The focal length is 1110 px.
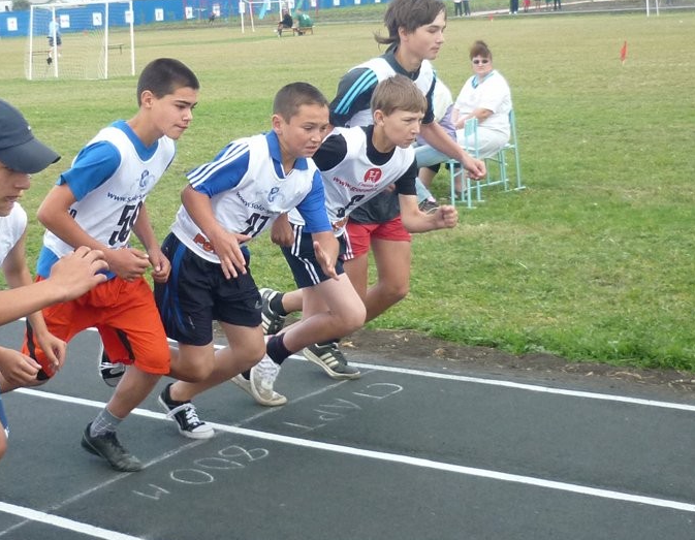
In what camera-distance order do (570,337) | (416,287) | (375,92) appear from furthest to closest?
1. (416,287)
2. (570,337)
3. (375,92)

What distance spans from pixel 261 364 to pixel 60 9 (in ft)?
124

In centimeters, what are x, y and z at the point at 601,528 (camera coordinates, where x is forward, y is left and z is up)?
(498, -112, -113)

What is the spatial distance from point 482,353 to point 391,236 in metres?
1.14

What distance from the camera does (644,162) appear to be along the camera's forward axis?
14.3 metres

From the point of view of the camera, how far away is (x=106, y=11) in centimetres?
3588

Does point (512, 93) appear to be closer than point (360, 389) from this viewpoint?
No

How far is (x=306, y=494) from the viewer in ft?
18.0

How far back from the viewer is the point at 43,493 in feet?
18.4

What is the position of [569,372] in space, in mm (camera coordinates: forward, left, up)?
(7184, -1427, -653)

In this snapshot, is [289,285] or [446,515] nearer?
[446,515]

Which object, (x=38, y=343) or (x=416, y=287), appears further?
(x=416, y=287)

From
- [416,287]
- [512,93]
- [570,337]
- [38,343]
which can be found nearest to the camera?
[38,343]

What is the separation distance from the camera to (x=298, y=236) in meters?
6.40

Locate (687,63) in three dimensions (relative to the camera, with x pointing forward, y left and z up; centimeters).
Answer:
(2713, -842, 511)

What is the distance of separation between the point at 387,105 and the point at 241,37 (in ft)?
175

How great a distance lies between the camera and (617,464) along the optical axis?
568cm

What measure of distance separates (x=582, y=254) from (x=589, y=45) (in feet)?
88.5

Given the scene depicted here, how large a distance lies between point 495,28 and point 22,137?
49023 millimetres

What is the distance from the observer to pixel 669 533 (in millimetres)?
4901

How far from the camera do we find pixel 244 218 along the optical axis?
6068 millimetres

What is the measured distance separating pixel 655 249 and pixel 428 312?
2575 mm

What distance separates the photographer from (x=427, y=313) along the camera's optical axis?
338 inches
